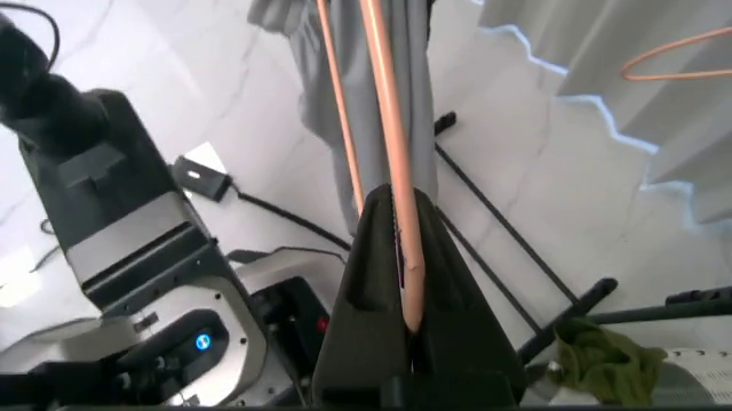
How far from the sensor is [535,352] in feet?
3.27

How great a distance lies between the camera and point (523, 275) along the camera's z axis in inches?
43.26

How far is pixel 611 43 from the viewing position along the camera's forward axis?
3.506 feet

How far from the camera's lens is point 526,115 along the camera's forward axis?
1283 mm

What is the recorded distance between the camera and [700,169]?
40.89 inches

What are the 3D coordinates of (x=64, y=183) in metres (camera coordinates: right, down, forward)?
(-0.389, -0.028, 0.471)

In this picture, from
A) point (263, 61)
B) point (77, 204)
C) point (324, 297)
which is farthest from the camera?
point (263, 61)

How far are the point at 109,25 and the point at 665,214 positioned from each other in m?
2.21

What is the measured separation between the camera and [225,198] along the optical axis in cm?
127.3

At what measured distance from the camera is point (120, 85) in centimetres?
144.6

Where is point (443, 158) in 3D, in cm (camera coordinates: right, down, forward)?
(26.7, -15.8, 124.3)

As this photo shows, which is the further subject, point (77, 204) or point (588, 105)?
point (588, 105)

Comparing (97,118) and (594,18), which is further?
(594,18)

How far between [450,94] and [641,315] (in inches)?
36.42

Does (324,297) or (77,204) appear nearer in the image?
(77,204)

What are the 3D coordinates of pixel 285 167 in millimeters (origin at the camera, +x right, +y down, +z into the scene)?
(-277, -133, 1298)

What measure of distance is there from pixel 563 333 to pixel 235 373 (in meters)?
0.60

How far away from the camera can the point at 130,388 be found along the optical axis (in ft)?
1.22

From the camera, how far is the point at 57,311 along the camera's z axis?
1156 millimetres

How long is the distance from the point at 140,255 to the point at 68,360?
129mm

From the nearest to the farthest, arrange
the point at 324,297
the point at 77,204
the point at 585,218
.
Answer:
the point at 77,204 → the point at 324,297 → the point at 585,218

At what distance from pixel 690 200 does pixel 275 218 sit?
1313 mm

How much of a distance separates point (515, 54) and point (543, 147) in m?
0.40
